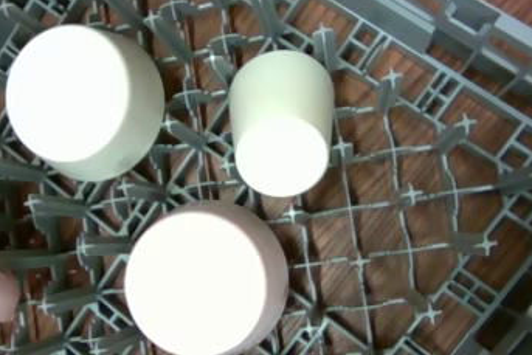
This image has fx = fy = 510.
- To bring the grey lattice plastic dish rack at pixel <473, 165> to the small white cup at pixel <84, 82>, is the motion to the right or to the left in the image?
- Left.
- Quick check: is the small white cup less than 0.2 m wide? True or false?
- True.
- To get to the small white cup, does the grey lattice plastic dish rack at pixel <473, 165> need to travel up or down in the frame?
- Up.
